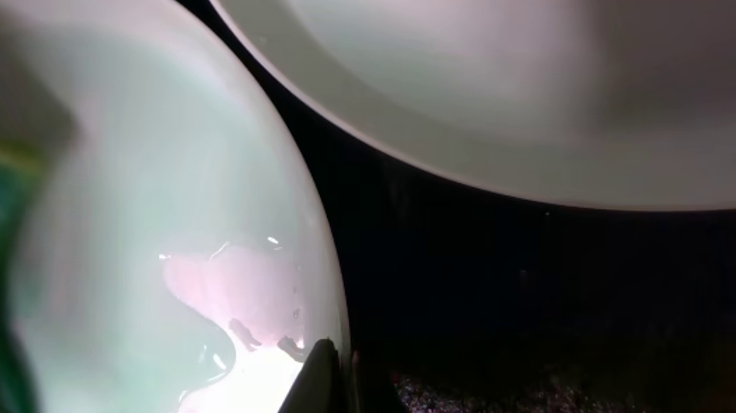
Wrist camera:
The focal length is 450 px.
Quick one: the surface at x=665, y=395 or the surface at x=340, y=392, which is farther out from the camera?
the surface at x=665, y=395
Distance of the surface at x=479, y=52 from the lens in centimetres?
roughly 9.2 centimetres
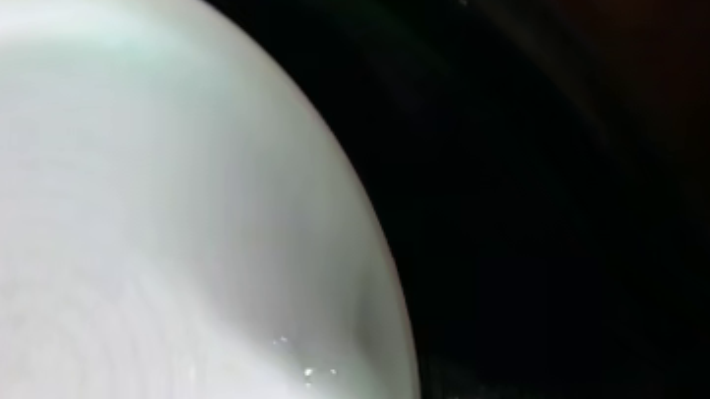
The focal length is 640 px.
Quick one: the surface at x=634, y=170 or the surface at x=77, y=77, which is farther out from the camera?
the surface at x=77, y=77
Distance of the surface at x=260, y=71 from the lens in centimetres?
roughly 13.4 centimetres
